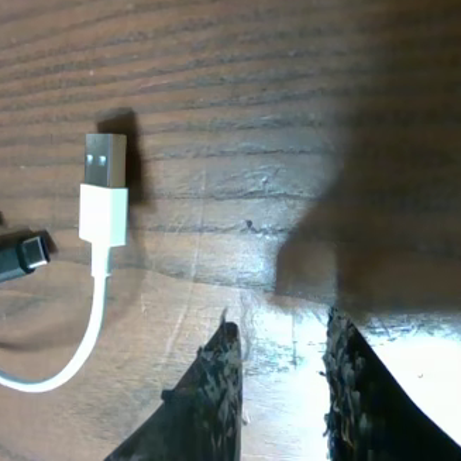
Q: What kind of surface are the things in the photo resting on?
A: They are on a brown surface with a visible wood grain.
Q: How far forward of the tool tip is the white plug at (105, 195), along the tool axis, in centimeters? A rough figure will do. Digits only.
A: 3
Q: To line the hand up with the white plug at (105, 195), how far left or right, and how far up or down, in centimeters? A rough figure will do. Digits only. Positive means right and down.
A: -4, -3
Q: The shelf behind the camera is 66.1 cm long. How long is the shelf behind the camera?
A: 66.1 cm
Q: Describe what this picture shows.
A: A white USB cable and the tip of a black connector lie on a brown wood-grain surface, with two dark, worn gripper fingers reaching in from the bottom edge.
